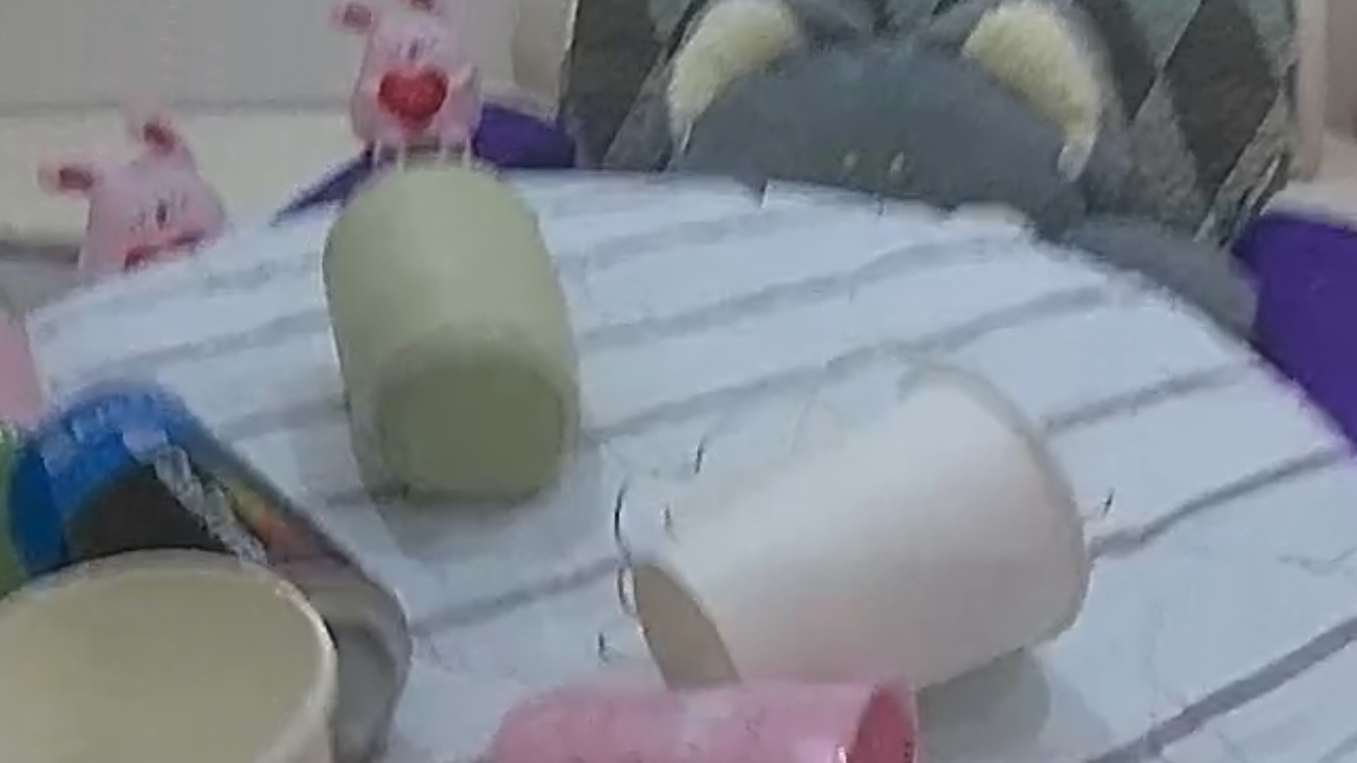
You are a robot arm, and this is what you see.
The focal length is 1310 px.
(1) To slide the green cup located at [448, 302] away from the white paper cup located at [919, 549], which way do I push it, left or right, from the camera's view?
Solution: Left
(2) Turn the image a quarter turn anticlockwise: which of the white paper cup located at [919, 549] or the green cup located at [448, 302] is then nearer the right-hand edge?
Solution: The white paper cup
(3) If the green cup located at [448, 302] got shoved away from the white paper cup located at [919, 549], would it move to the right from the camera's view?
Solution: No
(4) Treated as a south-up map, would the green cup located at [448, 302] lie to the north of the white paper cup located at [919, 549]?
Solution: No
